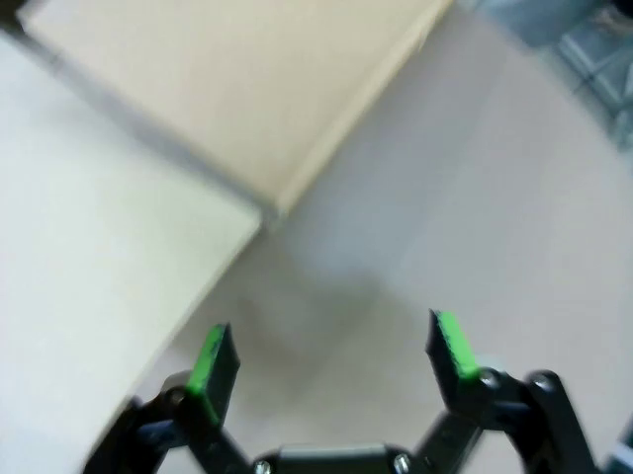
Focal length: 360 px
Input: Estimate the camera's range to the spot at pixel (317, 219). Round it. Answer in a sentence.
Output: Judging by eye, the spot at pixel (317, 219) is 0.23 m from the camera.
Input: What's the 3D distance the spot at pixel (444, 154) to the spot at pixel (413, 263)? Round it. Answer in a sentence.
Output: The Euclidean distance from the spot at pixel (444, 154) to the spot at pixel (413, 263) measures 0.08 m.
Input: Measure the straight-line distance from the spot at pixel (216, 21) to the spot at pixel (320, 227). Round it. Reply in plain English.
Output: Straight-line distance, the spot at pixel (216, 21) to the spot at pixel (320, 227): 0.17 m.
